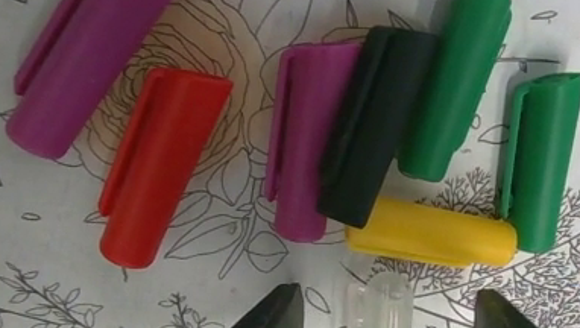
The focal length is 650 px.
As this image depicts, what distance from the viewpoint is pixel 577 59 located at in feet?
0.467

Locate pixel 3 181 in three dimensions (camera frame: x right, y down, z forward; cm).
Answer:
(-5.4, 0.4, 13.6)

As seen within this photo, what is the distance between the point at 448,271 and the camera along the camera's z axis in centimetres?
15.6

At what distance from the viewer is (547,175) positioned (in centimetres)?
13.9

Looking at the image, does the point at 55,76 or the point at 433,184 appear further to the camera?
the point at 433,184

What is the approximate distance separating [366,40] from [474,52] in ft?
0.071

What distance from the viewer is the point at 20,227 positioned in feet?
0.457

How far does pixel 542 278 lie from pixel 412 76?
0.071 meters

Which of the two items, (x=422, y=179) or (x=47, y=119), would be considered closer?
(x=47, y=119)

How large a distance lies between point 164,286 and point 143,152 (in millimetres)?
34

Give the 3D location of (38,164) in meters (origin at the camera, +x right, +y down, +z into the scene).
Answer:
(-0.047, 0.001, 0.136)

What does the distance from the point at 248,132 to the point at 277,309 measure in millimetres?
37

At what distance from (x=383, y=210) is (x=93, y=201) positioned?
0.059 m

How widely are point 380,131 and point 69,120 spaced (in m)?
0.056

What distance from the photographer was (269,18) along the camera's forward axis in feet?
0.434

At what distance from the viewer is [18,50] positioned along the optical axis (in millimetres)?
129

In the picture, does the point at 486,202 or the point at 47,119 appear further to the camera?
the point at 486,202

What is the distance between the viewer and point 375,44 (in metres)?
0.125

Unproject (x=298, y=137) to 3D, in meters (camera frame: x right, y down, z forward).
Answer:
(0.002, -0.005, 0.132)

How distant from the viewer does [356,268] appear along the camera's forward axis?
15.2 cm

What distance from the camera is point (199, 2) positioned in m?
0.130
